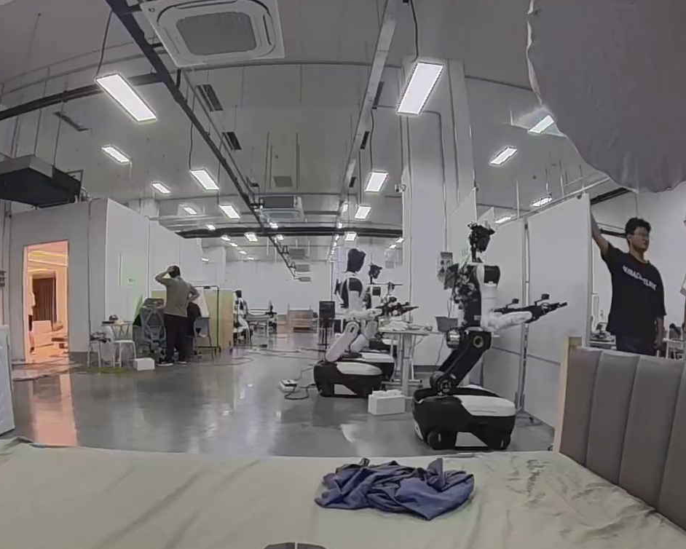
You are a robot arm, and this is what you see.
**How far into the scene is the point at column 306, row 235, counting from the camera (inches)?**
319.6 inches.

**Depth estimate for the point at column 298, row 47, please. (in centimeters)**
627.5 centimeters.

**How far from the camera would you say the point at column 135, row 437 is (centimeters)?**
255.2 centimeters.

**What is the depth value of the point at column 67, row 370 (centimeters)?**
543.4 centimeters.

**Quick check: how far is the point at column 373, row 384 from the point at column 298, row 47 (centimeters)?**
539.8 centimeters.

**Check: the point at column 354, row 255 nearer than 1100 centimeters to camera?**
Yep.

